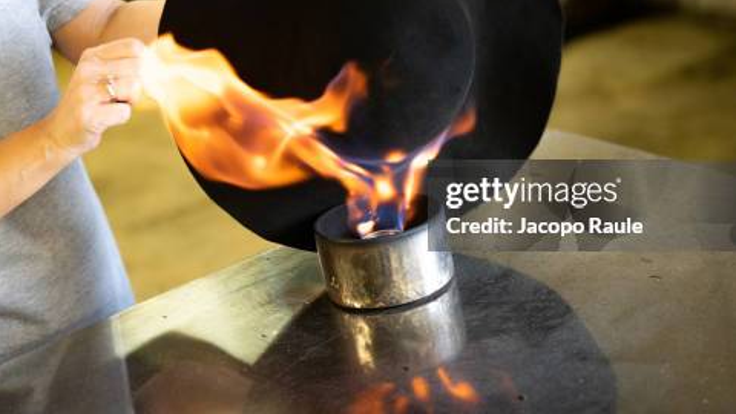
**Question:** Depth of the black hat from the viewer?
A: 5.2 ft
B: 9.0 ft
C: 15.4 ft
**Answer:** A

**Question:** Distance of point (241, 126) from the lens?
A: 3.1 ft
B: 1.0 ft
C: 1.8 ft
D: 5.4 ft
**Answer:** D

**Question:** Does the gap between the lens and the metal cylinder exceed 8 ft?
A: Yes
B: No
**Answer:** B

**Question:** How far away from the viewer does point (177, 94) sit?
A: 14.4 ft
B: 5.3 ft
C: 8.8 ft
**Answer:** B

